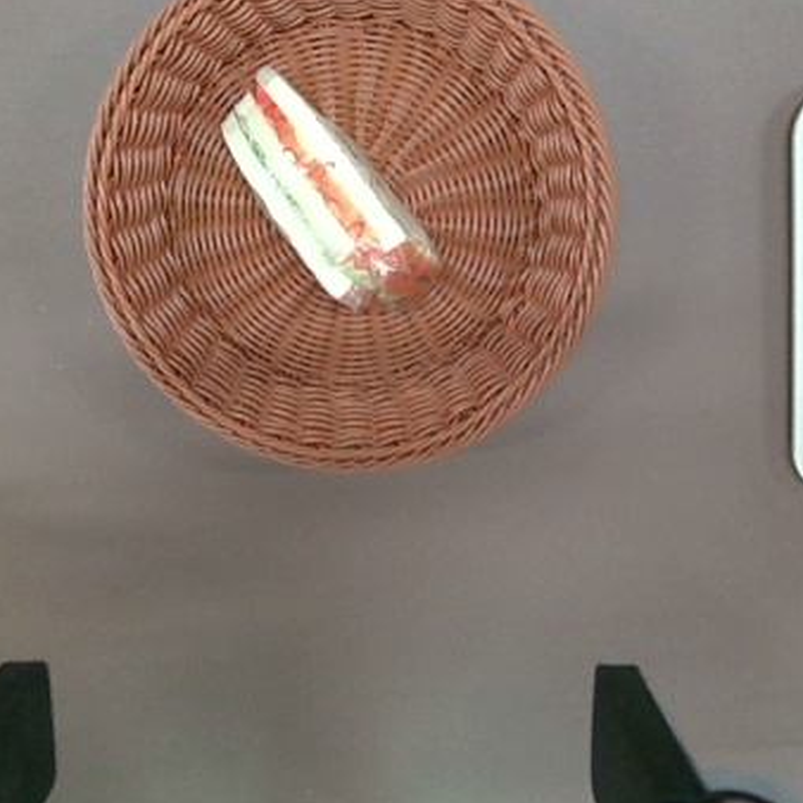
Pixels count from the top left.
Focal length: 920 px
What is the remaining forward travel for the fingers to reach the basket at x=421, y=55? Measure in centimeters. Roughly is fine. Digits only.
40
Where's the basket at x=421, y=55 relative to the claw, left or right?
right
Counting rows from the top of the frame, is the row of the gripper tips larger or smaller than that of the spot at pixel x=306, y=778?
smaller
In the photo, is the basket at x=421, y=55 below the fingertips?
no
